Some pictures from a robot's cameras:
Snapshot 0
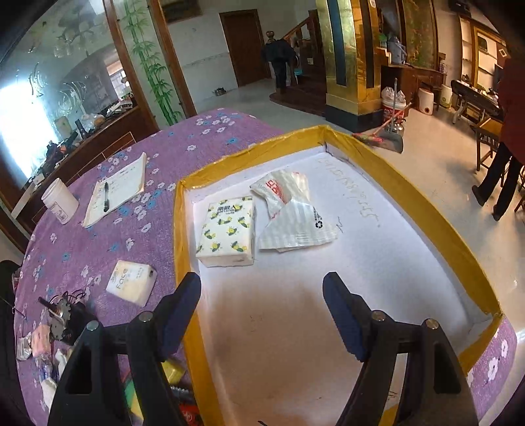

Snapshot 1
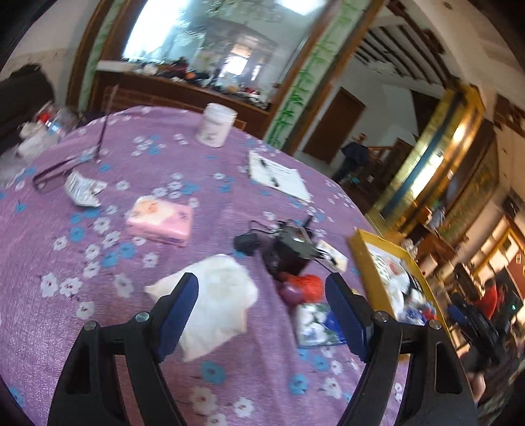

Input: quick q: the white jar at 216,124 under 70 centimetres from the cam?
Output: yes
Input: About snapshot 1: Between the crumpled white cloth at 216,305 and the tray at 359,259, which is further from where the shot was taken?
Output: the tray
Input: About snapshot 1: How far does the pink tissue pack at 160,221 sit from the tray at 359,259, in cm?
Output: 37.1 centimetres
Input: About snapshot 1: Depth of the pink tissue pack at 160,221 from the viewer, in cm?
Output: 20.8 centimetres
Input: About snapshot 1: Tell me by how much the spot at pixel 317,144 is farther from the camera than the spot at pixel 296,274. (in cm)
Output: 451.8 centimetres
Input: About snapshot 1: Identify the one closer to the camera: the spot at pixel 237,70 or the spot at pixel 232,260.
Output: the spot at pixel 232,260
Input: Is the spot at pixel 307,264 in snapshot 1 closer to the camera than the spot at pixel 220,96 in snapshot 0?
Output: yes
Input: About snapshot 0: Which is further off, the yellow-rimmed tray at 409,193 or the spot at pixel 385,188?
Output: the spot at pixel 385,188
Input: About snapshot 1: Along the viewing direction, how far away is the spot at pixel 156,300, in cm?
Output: 15.2 centimetres
